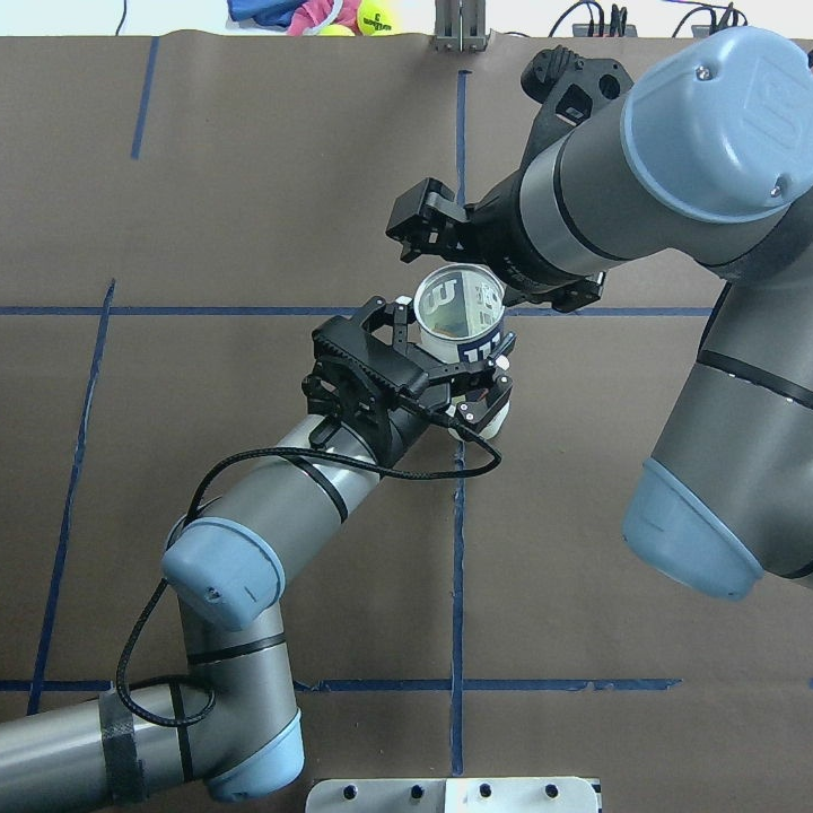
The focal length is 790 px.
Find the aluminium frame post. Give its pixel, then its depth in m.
(460, 25), 0.992 m
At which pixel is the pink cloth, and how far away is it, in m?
(312, 14), 1.163 m
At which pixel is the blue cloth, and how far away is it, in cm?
(273, 15), 117.1 cm
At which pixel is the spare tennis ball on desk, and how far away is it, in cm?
(373, 17), 112.6 cm
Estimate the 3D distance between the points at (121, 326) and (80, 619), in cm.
32.0
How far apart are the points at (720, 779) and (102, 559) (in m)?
0.636
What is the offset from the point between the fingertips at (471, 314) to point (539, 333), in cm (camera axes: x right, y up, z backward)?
7.4, 0.1, -19.3
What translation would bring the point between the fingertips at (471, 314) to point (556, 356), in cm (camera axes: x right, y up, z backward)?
9.3, -2.5, -18.4
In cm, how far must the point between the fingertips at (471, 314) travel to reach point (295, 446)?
21.5
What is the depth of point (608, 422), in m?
0.853
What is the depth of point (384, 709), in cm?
74.7
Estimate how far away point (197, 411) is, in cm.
85.4
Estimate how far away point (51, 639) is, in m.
0.765
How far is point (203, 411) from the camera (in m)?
0.854
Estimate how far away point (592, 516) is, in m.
0.819
